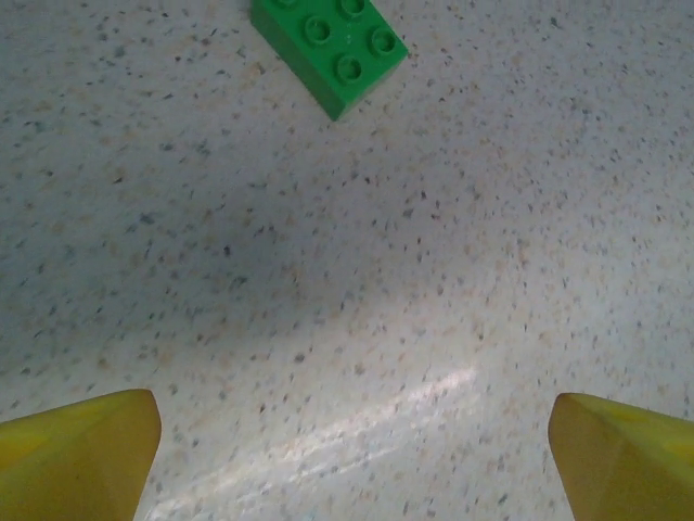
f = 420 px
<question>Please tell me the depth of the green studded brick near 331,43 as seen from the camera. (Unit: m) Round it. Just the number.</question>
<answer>0.14</answer>
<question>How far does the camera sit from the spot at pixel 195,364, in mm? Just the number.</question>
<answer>152</answer>
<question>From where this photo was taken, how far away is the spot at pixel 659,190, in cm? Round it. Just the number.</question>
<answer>20</answer>
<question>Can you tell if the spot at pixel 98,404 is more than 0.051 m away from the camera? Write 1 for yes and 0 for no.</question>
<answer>1</answer>
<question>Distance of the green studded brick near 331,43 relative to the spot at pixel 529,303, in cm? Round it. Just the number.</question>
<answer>13</answer>
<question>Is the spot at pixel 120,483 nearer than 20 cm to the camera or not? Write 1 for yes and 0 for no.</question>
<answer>1</answer>
